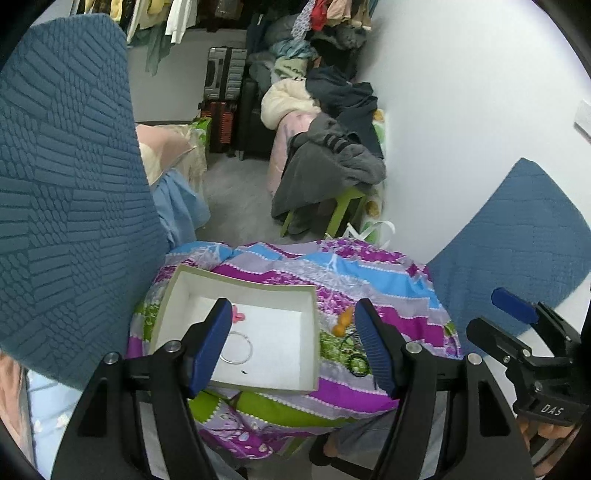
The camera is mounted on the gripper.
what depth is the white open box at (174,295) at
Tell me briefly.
In camera coordinates, the white open box at (174,295) has a depth of 34.0 cm.
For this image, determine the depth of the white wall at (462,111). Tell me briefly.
In camera coordinates, the white wall at (462,111) has a depth of 48.9 cm.
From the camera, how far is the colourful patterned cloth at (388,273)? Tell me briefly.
The z-distance from the camera to the colourful patterned cloth at (388,273) is 55.4 cm.
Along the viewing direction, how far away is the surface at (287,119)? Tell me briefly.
Seen from the camera, the surface at (287,119) lies at a depth of 104.6 cm.
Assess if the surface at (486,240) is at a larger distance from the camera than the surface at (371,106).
No
